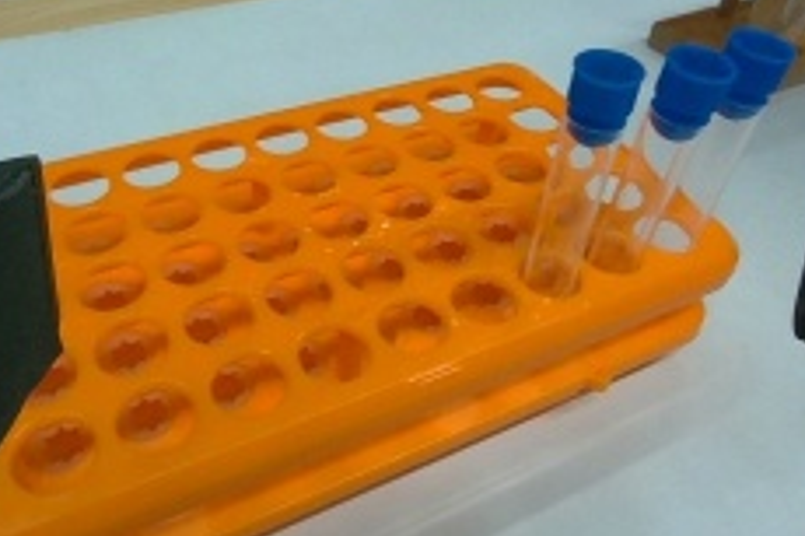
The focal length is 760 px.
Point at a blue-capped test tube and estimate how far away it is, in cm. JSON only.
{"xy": [764, 54], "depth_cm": 18.6}
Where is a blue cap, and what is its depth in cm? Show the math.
Pixel: (607, 75)
Edges: (591, 146), (612, 50)
Span in the image = √((612 − 591)² + (146 − 50)²) = 98 px
Actual span ≈ 2.3 cm
Depth = focal length × actual span ÷ span in the image = 760 × 2.3 ÷ 98 = 17.8 cm
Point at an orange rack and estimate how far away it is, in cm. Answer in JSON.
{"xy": [309, 334], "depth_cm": 19.5}
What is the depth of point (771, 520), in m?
0.21
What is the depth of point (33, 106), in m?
0.35
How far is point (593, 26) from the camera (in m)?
0.45
